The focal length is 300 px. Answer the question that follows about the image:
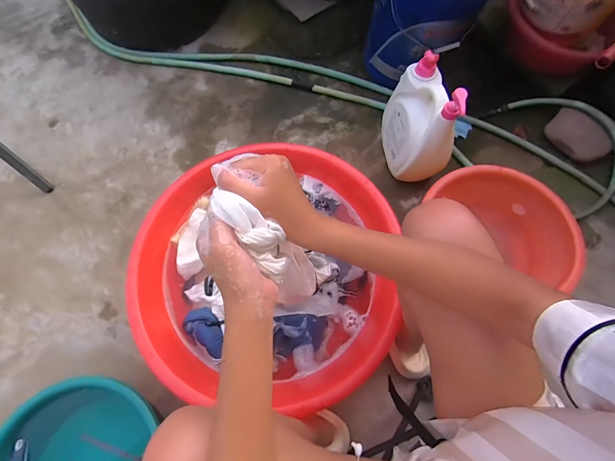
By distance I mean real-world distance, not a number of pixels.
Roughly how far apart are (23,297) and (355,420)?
0.905 meters

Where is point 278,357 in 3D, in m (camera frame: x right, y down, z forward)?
(-0.067, 0.289, 0.684)

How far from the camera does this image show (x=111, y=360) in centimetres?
72.4

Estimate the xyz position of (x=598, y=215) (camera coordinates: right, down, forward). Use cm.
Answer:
(77.9, -3.9, 80.0)

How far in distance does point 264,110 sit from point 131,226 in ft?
1.757

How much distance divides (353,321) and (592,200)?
2.460ft

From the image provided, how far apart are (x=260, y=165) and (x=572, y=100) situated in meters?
1.041

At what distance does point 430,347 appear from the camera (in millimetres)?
415

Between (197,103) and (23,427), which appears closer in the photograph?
(23,427)

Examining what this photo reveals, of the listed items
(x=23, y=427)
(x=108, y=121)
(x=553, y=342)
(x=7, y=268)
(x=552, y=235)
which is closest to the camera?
(x=553, y=342)

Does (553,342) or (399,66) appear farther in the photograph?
(399,66)

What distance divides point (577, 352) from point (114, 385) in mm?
731

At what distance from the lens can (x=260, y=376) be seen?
10.38 inches

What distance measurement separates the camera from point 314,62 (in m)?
1.020

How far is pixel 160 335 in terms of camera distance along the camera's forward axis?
0.596 meters

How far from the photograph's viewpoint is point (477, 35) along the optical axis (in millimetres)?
1008

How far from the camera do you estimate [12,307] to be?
0.779m

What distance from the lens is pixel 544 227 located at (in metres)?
0.722

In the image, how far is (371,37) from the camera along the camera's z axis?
921 millimetres

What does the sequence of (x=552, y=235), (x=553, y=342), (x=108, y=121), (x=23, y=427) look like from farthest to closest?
(x=108, y=121), (x=552, y=235), (x=23, y=427), (x=553, y=342)

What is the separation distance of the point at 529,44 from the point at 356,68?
19.87 inches

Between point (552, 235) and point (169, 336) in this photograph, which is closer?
point (169, 336)

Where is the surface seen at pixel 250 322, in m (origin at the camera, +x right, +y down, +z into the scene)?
(-0.048, 0.078, 0.252)
